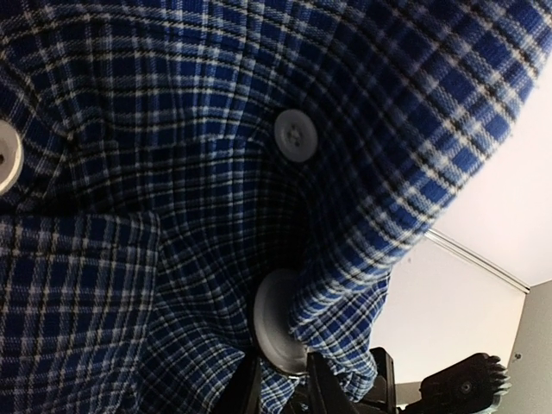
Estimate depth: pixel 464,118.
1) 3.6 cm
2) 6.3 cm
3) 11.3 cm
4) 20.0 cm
1) 3.6 cm
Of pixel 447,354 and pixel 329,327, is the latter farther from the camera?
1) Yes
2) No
2) No
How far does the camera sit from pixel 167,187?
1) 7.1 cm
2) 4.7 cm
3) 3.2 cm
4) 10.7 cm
1) 7.1 cm
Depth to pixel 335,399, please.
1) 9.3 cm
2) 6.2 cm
2) 6.2 cm
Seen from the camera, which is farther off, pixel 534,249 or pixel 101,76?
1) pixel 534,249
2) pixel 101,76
1) pixel 534,249
